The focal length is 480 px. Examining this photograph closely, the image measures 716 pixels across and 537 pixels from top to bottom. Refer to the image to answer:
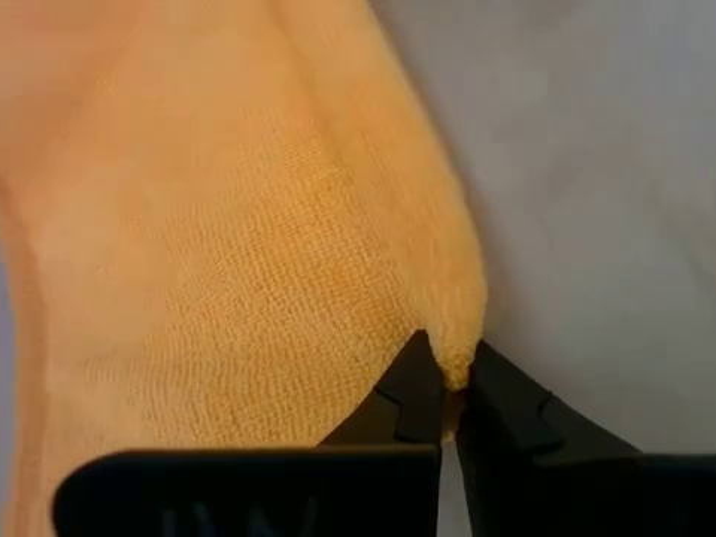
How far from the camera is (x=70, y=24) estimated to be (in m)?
0.198

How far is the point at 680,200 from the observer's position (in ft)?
0.306

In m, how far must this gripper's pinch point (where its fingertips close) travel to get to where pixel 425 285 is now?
0.018

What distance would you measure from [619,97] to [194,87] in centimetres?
12.9

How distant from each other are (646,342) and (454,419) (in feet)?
0.140

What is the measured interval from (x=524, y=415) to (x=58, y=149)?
0.644 ft

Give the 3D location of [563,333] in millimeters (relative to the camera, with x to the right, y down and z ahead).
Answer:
(44, 14, 100)

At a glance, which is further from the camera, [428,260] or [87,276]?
[87,276]

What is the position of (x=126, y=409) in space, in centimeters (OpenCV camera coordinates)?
(-6.7, 4.1, 14.8)

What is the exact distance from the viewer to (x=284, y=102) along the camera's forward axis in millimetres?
146

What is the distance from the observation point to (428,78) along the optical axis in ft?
0.420

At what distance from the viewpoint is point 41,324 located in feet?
0.581

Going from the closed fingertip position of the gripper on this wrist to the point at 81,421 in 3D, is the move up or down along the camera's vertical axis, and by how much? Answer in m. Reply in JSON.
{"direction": "down", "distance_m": 0.027}

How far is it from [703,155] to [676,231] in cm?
1.7

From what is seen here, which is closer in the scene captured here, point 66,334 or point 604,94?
point 604,94

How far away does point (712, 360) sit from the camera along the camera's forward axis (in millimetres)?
86

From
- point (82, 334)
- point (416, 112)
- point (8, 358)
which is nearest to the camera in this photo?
point (416, 112)

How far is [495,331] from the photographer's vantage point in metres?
0.107

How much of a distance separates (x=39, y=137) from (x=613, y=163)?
0.671 feet

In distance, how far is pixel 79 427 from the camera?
0.156 m

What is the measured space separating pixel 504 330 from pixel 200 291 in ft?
0.287

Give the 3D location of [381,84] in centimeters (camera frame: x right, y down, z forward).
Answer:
(0.6, -5.0, 13.0)

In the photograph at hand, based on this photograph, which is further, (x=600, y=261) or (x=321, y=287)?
(x=321, y=287)

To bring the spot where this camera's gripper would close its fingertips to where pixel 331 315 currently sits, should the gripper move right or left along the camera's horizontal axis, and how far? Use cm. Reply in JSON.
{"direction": "left", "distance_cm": 2.8}

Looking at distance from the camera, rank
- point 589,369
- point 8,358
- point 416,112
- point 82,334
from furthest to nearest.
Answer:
point 8,358 → point 82,334 → point 416,112 → point 589,369

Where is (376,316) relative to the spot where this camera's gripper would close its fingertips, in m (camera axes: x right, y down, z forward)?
(-0.017, -0.008, 0.010)

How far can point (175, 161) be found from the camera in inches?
6.36
